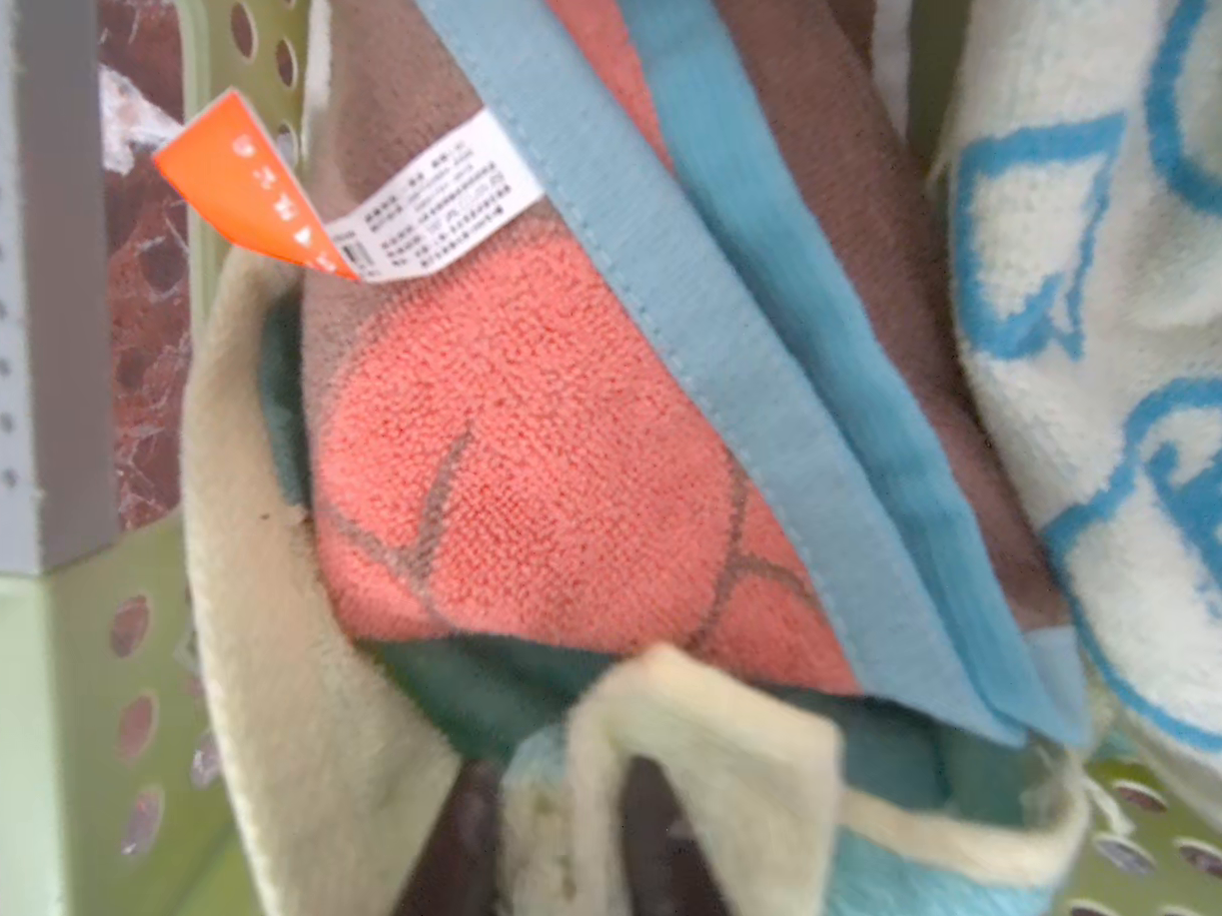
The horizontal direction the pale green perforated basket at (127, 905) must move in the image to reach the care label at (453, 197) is right.
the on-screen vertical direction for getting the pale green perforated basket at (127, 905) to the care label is up
